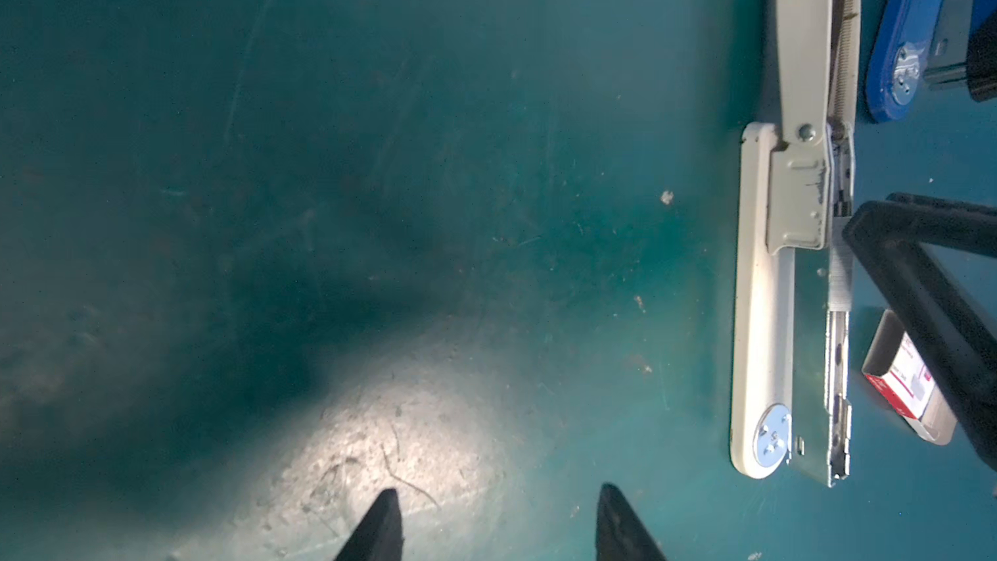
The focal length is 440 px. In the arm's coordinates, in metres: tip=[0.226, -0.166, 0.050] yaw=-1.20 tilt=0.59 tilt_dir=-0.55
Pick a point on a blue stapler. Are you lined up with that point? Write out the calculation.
Blue stapler: at (973, 24)
Spot straight below the gripper: (424, 416)
Error right in the image: about 0.235 m
Error up in the image: about 0.130 m
Image right, in the arm's axes = (cos(yaw), sin(yaw)) = (cos(-1.20), sin(-1.20)) = (0.362, -0.932)
Image up, in the arm's axes = (-sin(yaw), cos(yaw)) = (0.932, 0.362)
Move = error right * image right + error up * image up = 0.235 * (0.362, -0.932) + 0.130 * (0.932, 0.362) = (0.206, -0.172) m
Target = tip + move = (0.226, -0.166) + (0.206, -0.172) = (0.432, -0.338) m
Length of the move = sqrt(0.206^2 + (-0.172)^2) = 0.268 m
Lined up (within 0.02 m)? 0.268 >= 0.02, so no
